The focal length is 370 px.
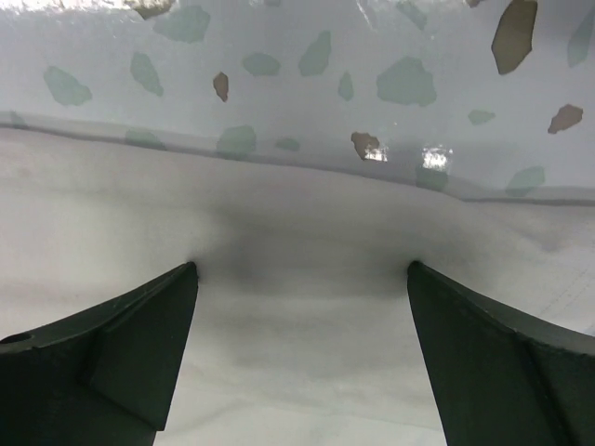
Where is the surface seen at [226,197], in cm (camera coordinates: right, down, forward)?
(-2.9, -1.2, 13.6)

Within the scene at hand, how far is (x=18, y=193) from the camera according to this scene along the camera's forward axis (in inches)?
5.32

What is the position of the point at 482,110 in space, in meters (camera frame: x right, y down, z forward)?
(0.058, -0.039, 0.120)

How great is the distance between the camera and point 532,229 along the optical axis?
0.141 metres

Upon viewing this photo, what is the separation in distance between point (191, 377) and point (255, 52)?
0.502ft

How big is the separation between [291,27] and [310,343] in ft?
0.426

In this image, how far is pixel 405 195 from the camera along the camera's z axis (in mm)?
135

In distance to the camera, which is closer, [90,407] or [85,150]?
[90,407]

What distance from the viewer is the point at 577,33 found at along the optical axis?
10.9cm

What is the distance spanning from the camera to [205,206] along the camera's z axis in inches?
5.42

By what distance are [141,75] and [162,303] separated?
72mm

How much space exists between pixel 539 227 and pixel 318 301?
9.3cm

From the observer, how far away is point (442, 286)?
114 mm

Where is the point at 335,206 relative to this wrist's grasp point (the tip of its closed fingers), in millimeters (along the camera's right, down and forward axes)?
(13, -26, -12)

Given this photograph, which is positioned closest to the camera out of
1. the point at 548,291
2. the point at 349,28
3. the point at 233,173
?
the point at 349,28

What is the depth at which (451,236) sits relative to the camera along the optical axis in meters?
0.142

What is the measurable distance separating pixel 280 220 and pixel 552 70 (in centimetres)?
10.3

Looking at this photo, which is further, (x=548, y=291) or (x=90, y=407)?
(x=548, y=291)

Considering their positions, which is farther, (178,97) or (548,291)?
(548,291)

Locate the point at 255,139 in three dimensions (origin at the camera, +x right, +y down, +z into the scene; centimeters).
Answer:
(-1.7, -3.1, 12.5)

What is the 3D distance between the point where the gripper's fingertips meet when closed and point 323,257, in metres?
0.011

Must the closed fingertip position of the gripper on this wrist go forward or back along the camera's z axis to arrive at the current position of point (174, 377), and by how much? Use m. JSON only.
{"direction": "back", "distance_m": 0.026}

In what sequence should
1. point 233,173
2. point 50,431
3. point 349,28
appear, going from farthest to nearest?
point 233,173, point 349,28, point 50,431

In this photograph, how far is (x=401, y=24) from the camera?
10.8 centimetres

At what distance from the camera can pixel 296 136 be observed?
0.409 feet

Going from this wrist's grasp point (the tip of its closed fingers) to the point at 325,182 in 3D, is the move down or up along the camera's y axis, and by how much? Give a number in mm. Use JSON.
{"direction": "up", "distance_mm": 35}

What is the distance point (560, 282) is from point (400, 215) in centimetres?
7.8
